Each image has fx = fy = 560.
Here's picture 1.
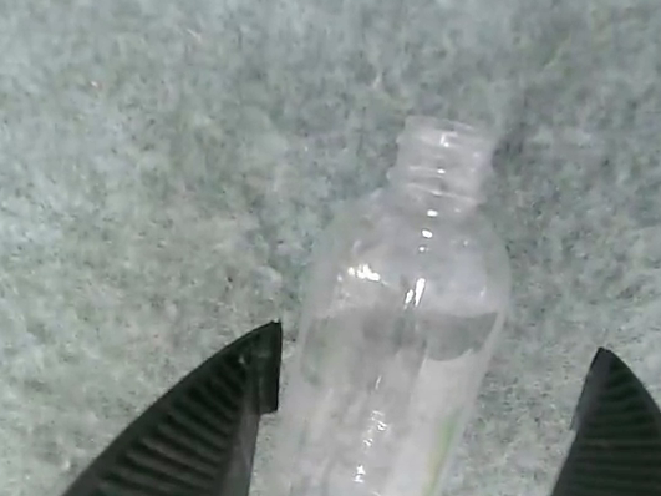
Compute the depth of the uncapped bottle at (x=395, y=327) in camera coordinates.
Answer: 136 millimetres
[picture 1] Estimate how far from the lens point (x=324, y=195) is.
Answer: 137 millimetres
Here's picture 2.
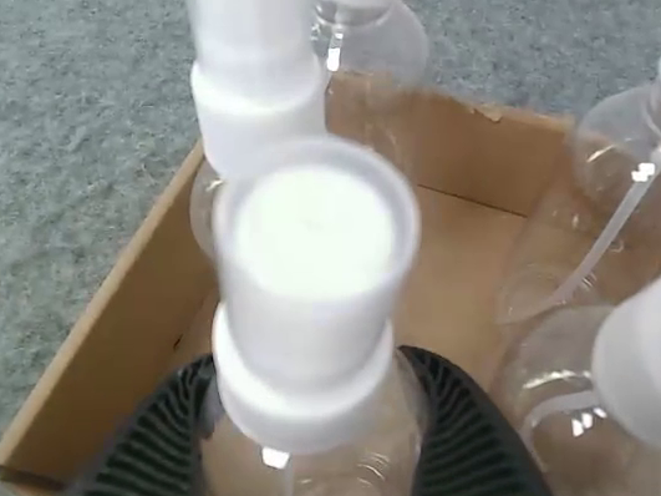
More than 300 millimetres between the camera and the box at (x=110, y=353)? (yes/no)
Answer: No
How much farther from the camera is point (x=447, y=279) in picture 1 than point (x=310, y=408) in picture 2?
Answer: 42 millimetres
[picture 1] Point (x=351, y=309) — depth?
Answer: 137 millimetres
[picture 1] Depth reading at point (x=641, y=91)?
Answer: 127 millimetres
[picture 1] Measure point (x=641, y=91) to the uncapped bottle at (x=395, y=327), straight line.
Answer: 78 millimetres
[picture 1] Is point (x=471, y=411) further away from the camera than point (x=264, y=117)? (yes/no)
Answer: Yes
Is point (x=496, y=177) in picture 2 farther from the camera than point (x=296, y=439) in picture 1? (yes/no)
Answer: Yes
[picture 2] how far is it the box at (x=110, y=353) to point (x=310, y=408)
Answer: 127 millimetres
